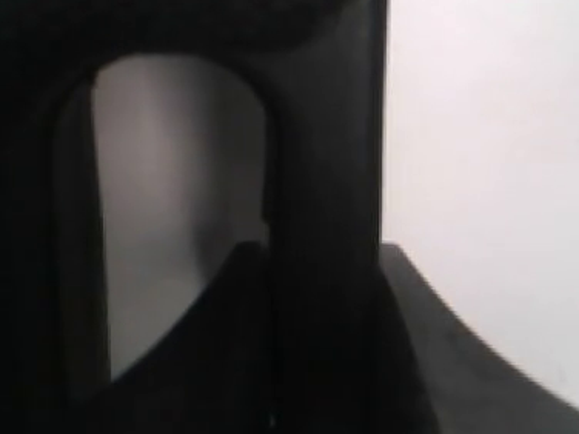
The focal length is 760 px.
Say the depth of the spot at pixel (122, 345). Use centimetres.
Around 14.5 centimetres
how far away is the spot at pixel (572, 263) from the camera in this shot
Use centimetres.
Around 15.3 centimetres
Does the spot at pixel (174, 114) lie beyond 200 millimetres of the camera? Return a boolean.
False
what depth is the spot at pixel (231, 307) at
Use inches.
Around 3.8 inches
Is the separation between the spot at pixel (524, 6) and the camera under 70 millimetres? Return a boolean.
False
